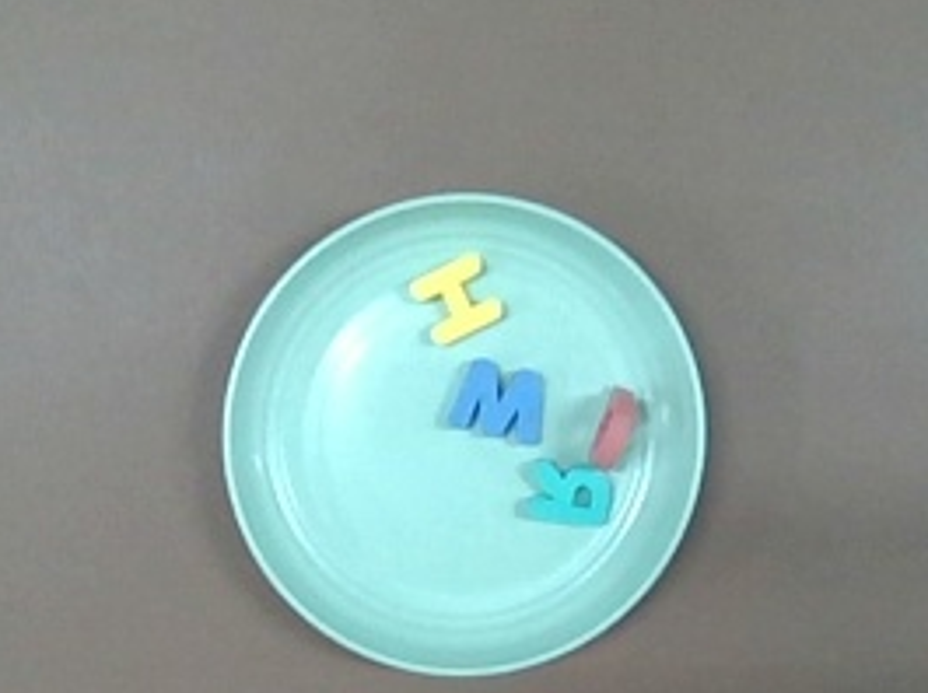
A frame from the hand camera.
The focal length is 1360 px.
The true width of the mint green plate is 0.202 metres.
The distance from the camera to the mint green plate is 0.590 metres.
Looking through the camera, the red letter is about 0.578 metres away.
